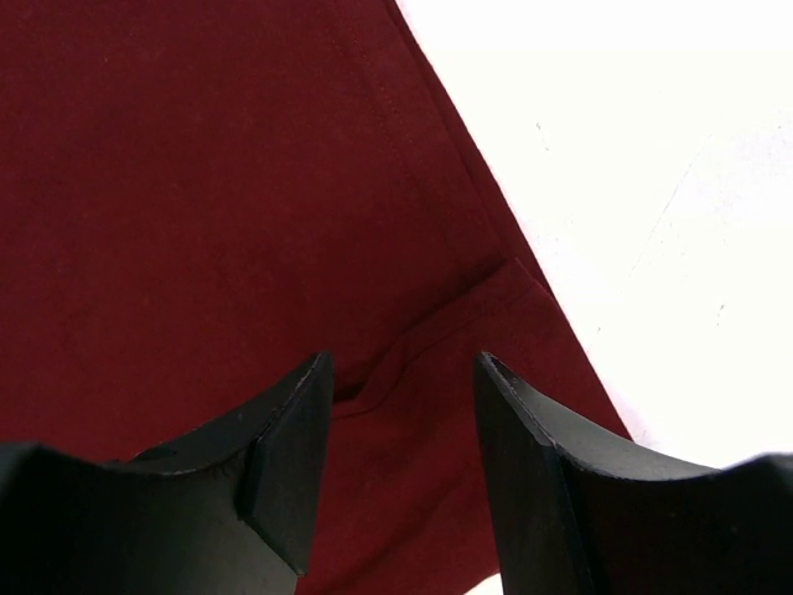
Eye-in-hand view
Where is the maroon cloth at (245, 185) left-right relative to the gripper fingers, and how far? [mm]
Left: 57 mm

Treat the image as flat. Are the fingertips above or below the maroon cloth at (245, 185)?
Below

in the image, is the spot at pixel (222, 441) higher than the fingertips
No

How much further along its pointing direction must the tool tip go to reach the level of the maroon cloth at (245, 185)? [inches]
Around 2.6 in

